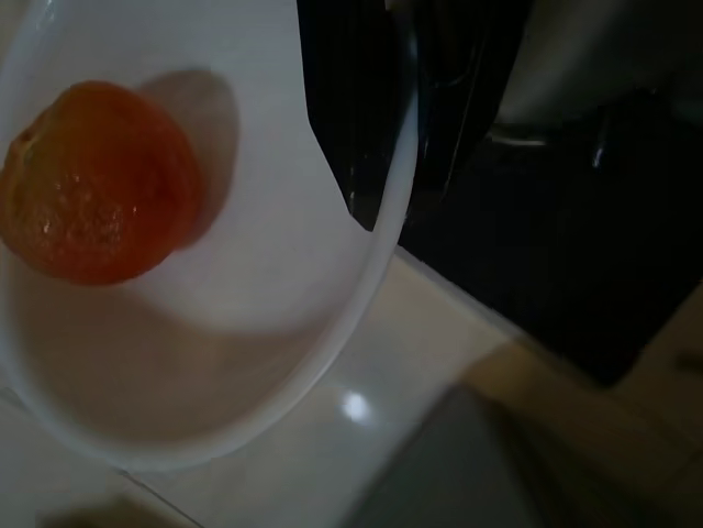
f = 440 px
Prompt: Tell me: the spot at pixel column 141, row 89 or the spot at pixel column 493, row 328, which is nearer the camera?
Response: The spot at pixel column 141, row 89 is closer.

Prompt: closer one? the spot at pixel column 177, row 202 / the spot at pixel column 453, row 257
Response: That would be the spot at pixel column 177, row 202.

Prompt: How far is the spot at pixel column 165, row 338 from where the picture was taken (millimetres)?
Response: The depth is 139 millimeters.

